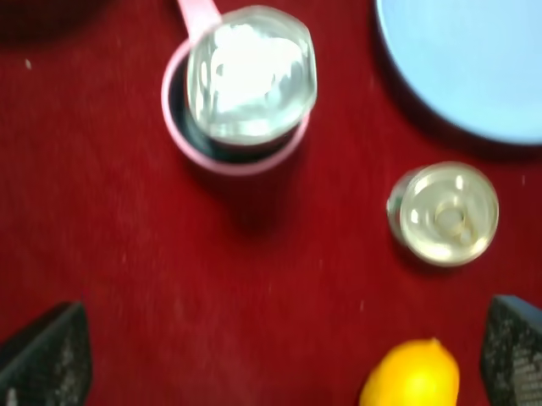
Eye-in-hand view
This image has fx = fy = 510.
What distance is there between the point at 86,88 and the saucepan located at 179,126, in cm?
Around 8.9 centimetres
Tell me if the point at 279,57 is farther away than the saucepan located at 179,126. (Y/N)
N
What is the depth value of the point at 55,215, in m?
Around 0.345 metres
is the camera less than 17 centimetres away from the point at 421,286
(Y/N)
N
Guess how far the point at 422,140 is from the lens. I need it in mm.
Around 365 millimetres
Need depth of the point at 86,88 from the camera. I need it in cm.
Around 34.1 centimetres
